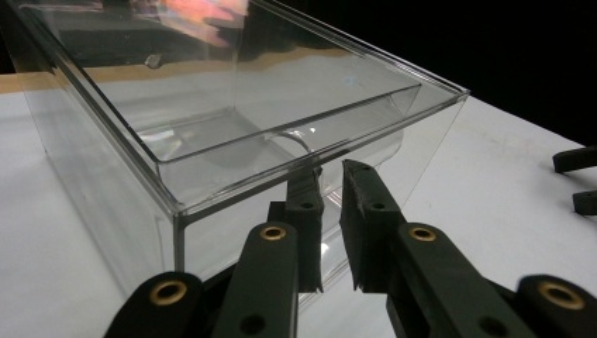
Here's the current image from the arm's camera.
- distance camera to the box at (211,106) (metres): 0.290
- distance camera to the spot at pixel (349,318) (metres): 0.166
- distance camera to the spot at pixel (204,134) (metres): 0.263
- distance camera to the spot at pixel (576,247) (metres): 0.261
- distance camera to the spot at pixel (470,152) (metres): 0.359
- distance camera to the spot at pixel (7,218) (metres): 0.167
